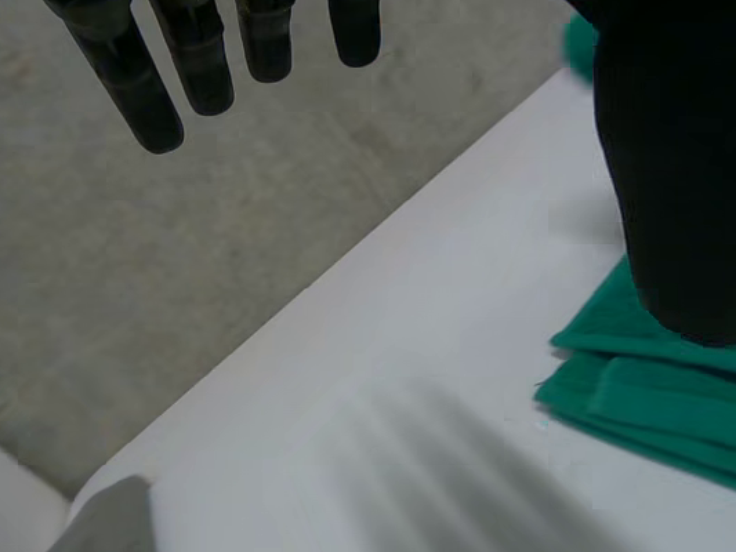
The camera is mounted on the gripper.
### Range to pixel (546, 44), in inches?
around 31.6 in

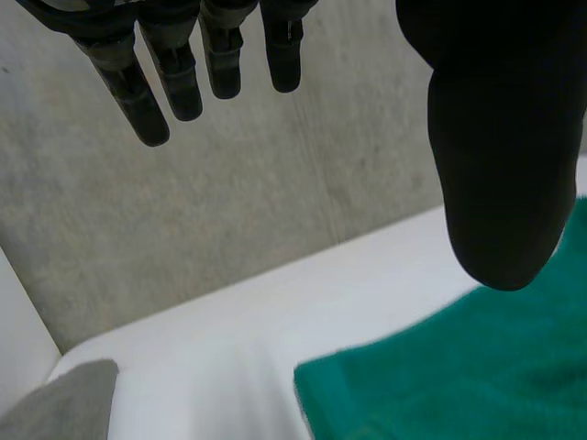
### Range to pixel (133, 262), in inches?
around 26.2 in

